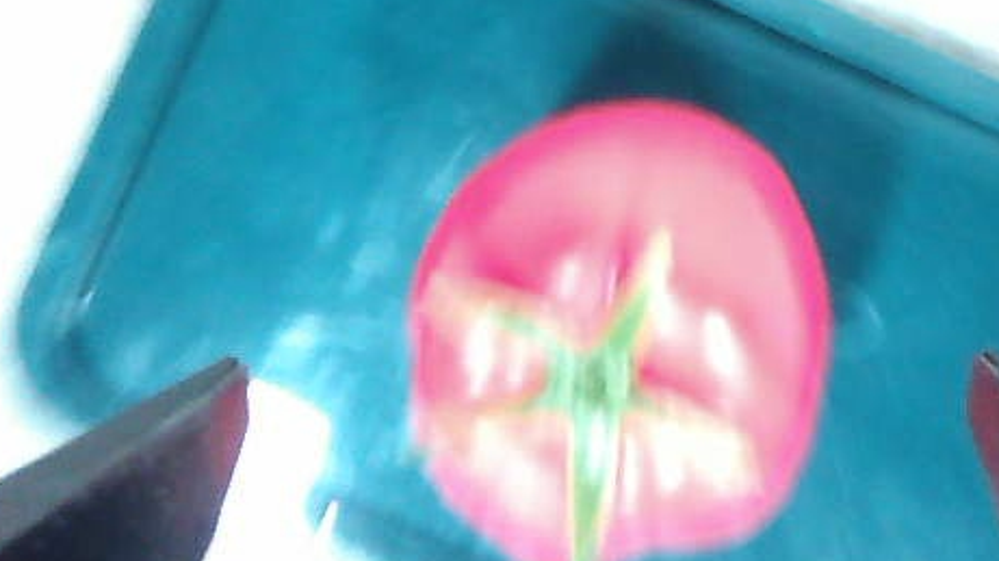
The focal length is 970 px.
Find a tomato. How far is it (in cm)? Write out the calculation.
Pixel: (623, 317)
Opposite edges: (525, 136), (706, 546)
Size in the image = sqrt((706 - 525)**2 + (546 - 136)**2) = 448 px
Real size ~ 7.3 cm
Depth = focal length * real size / size in the image = 970 * 7.3 / 448 = 15.8 cm
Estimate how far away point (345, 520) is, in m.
0.220
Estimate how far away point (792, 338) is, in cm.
15.5
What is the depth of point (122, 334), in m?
0.220
